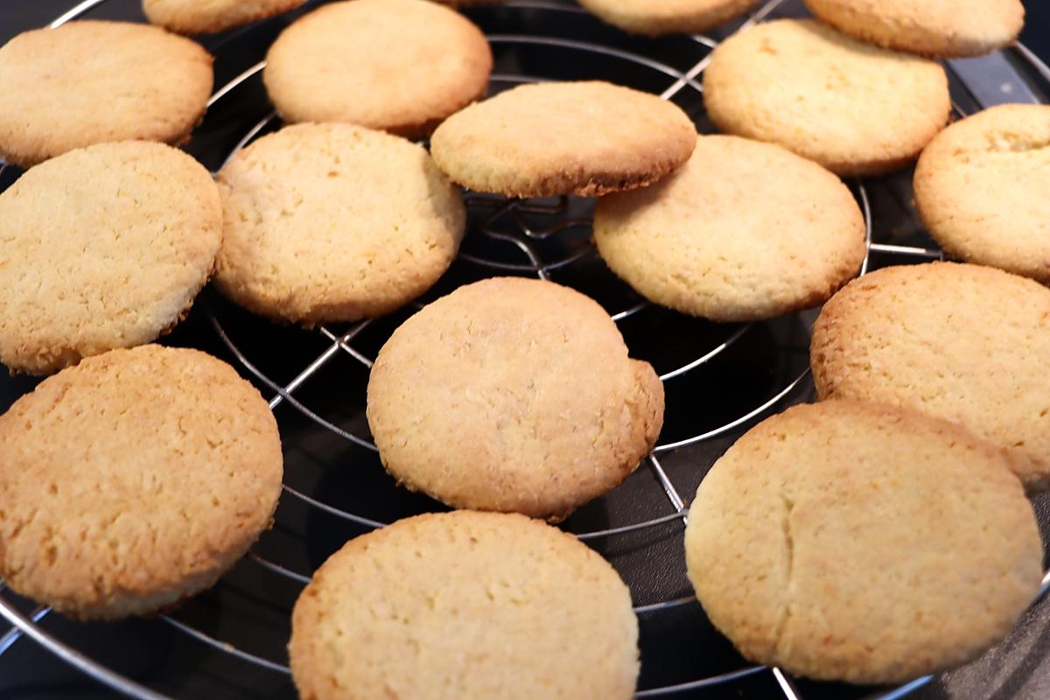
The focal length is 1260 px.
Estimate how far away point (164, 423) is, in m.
0.245
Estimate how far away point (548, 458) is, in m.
0.244
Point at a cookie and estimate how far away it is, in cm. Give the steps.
Location: (862, 542)
Edges: (686, 533), (1041, 556)
Size in the image = sqrt((1041 - 686)^2 + (556 - 533)^2) = 356 px
Physical size ≈ 6.4 cm
Depth = focal length * physical size / size in the image = 1260 * 6.4 / 356 = 22.7 cm
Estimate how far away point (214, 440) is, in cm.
24.4
